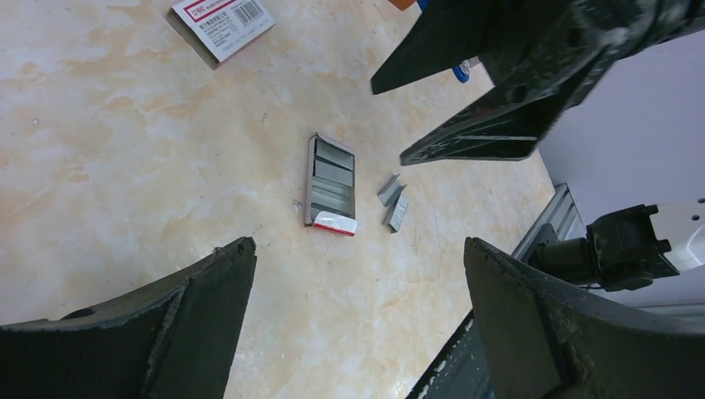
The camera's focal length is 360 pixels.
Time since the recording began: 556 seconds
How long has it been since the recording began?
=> It has been 556 seconds since the recording began.
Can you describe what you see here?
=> Dark gripper fingers hang over a marbled table holding a small open box of grey metallic strips, a couple of loose grey pieces and a box with a barcode label, with part of another robot arm off to the right.
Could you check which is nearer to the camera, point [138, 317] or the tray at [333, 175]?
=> I'd say point [138, 317].
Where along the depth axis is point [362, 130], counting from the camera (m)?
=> That's 0.321 m.
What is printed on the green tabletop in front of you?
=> The tabletop is beige, with a marbled pattern.
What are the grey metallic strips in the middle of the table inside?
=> The grey metallic strips are in a small open box.
